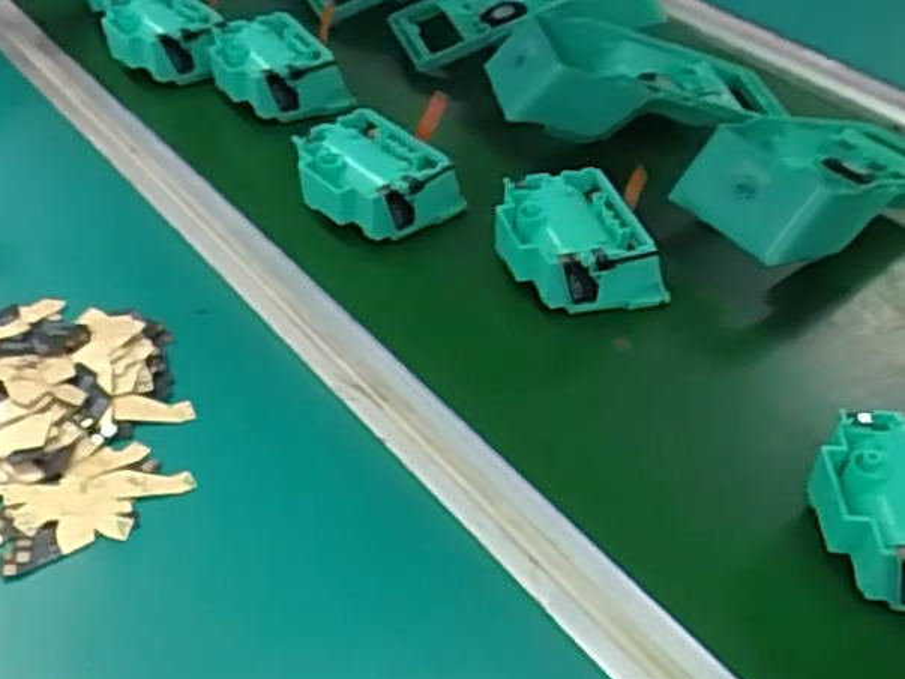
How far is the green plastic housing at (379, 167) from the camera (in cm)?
53.6
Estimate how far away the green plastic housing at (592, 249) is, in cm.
50.0
